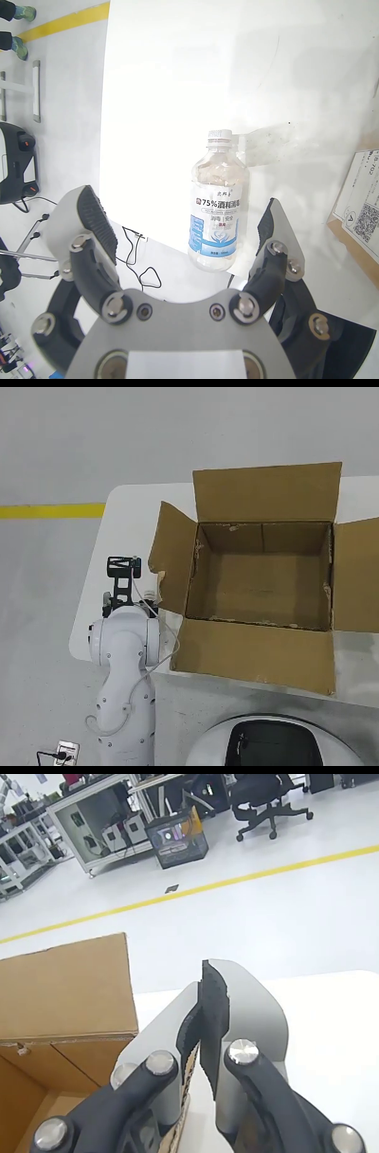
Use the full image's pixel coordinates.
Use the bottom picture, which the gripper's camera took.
Prompt: Tell me how far into the scene the box @ <5, 1072> sits, measured from the camera. Measure in feet.
Response: 1.6 feet

Prompt: Can you estimate how far the box @ <5, 1072> is from the surface at <263, 878>? Measure in feet.
Response: 6.8 feet

Prompt: Let me know whether the surface at <121, 787> is farther from the camera than 30 feet.
Response: no

Prompt: I want the one farther from the camera, the surface at <200, 895> or the surface at <161, 864>.
Response: the surface at <161, 864>

Prompt: Camera-to-surface at <200, 946> range? Measure in feet.
Response: 6.2 feet

